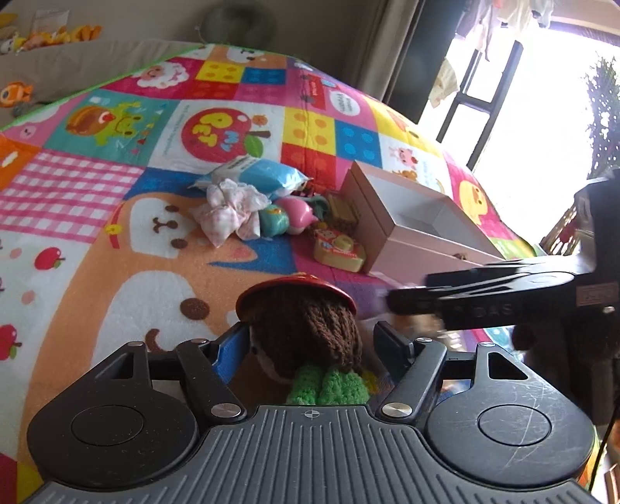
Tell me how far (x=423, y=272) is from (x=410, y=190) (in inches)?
7.97

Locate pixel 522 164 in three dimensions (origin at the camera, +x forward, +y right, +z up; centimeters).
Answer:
(197.2, 186.6, 81.3)

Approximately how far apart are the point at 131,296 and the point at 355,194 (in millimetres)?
302

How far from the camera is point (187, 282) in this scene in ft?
0.748

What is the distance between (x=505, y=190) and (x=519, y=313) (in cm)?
272.0

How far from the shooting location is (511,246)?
594 millimetres

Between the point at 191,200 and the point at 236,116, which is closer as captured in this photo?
the point at 191,200

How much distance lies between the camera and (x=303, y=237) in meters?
0.342

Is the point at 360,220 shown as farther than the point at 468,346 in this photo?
Yes

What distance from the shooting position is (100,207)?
260 mm

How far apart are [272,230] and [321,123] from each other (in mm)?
304

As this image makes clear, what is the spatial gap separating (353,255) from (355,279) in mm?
26

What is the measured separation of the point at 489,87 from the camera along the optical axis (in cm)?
217.8

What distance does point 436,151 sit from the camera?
622mm

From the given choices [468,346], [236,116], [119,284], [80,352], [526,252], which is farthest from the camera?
[526,252]

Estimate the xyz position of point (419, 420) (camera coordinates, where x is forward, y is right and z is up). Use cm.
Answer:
(5.8, 2.6, -3.9)

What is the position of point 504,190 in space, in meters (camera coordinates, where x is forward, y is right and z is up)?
(2.196, 1.774, 0.607)

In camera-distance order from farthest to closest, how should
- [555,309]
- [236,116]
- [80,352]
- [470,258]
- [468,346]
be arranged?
[236,116]
[470,258]
[468,346]
[80,352]
[555,309]

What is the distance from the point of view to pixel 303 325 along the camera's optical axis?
12.5 centimetres

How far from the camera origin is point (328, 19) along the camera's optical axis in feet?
3.298

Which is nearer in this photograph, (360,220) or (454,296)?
(454,296)

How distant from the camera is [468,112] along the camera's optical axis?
8.243 feet

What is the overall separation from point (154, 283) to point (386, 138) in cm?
52.5
